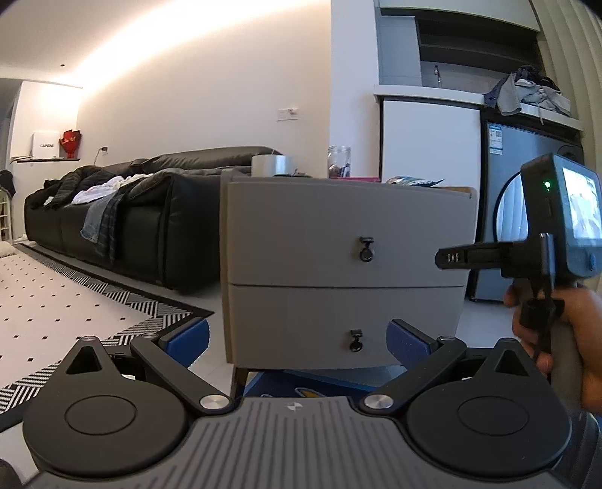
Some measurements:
The range from the camera to the spot at <104, 133> is 273.3 centimetres.
The direct distance between the spot at <259, 270> and the spot at <246, 199> works out to 11.1 centimetres.
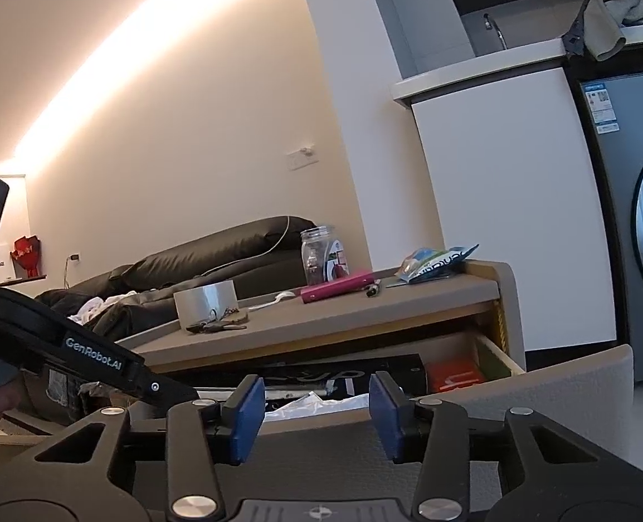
The range from the camera to the spot at <609, 382> is 14.3 centimetres.
The direct distance between the spot at <610, 135> and the spot at <233, 5> works out to 216.6 centimetres.
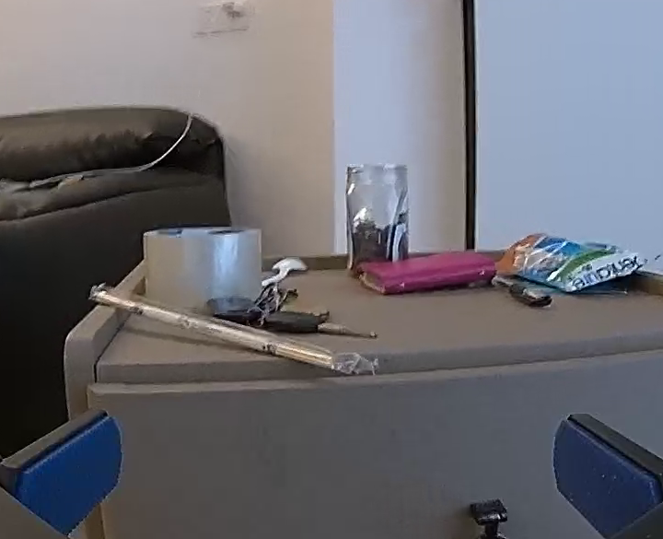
The range from the camera to the spot at <171, 437> is 34.0 centimetres.
The direct distance between the spot at <527, 225> and the spot at <171, 437> works out to 96.0 centimetres.
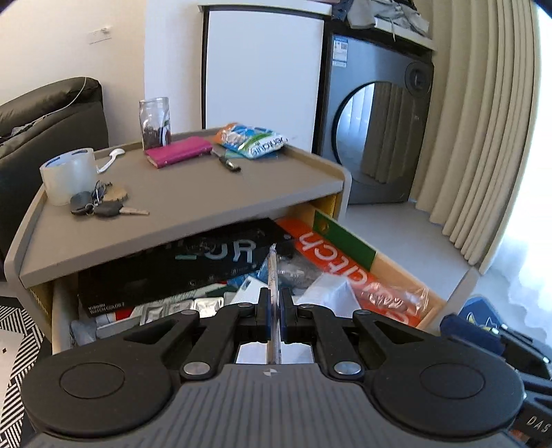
The range from the camera to the spot at <105, 220> is 24.0 centimetres.
The direct distance between the spot at <419, 227> and the spot at <462, 139> works out to 50.6 centimetres.
